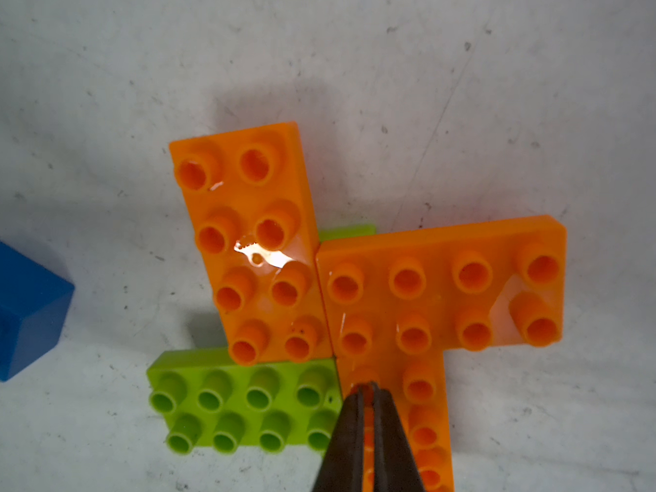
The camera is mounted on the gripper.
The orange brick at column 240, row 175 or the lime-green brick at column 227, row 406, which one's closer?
orange brick
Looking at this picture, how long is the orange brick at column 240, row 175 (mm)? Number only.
62
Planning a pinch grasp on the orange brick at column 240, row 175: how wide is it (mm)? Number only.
31
